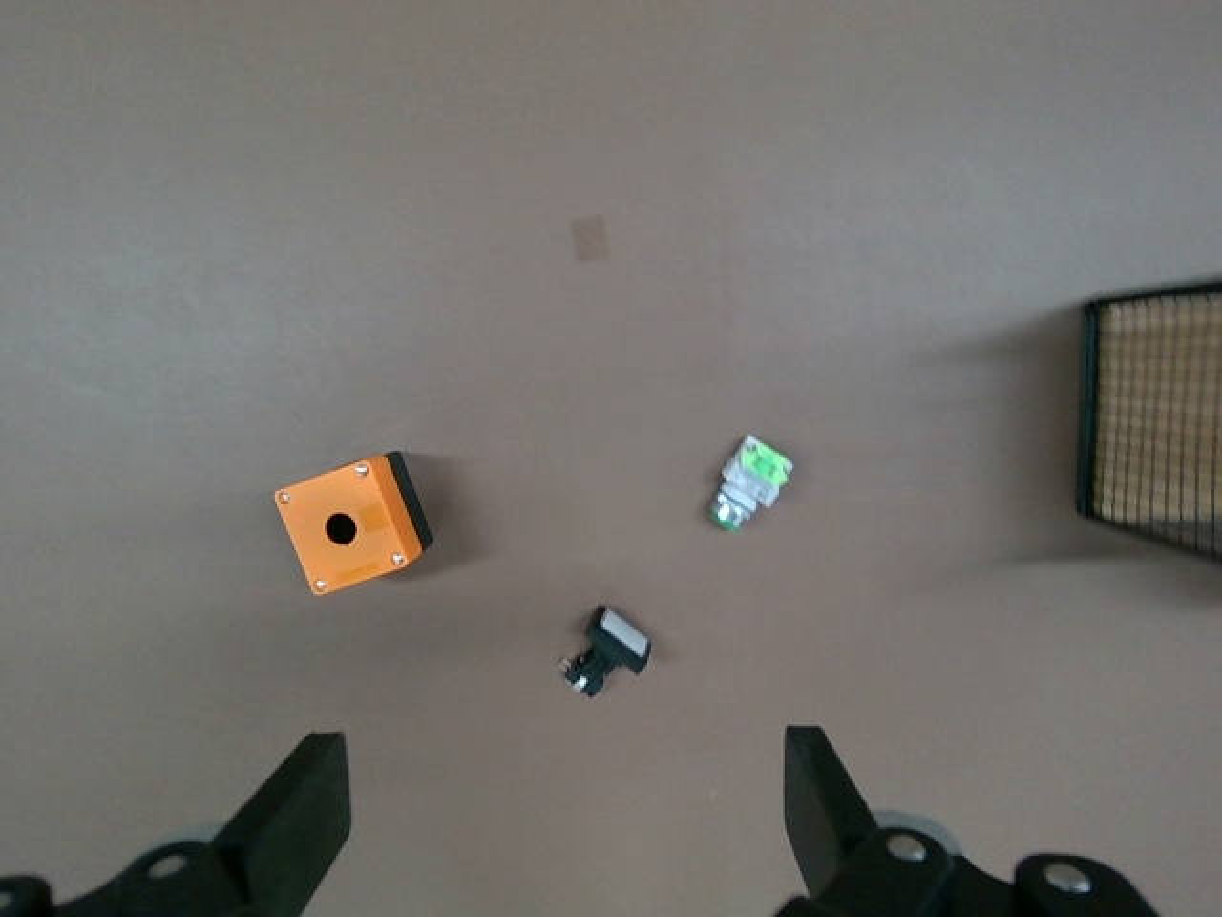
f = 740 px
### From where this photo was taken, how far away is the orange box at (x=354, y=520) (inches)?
Somewhere near 19.4 in.

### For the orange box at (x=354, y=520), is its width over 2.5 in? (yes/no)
yes

